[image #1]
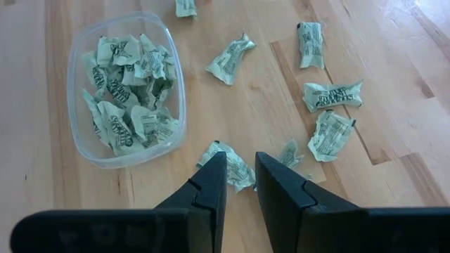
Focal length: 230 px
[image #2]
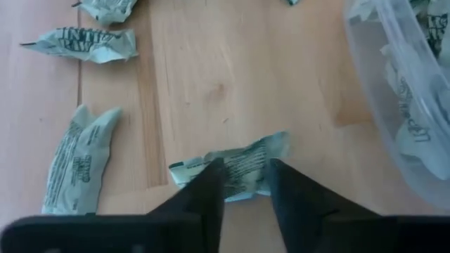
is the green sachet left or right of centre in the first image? right
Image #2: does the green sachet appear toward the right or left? left
